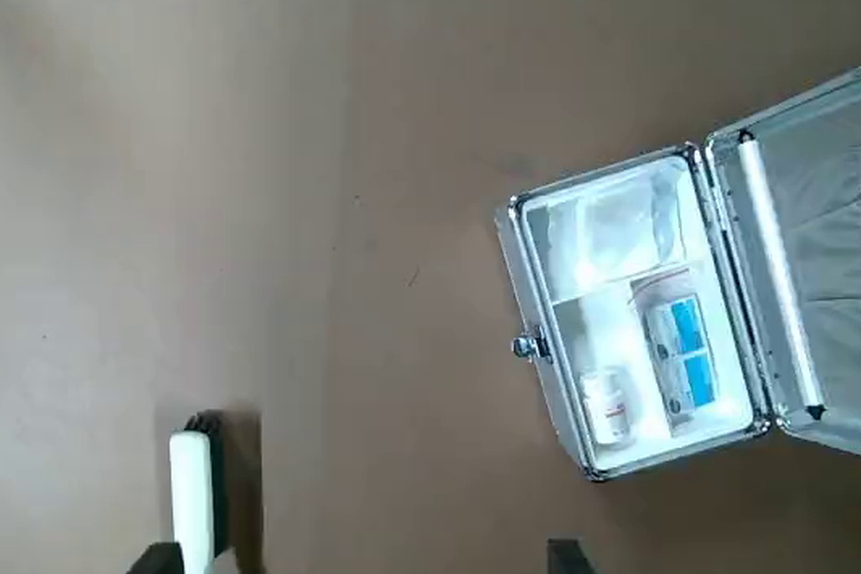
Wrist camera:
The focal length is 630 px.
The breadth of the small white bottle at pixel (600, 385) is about 1.3 inches.
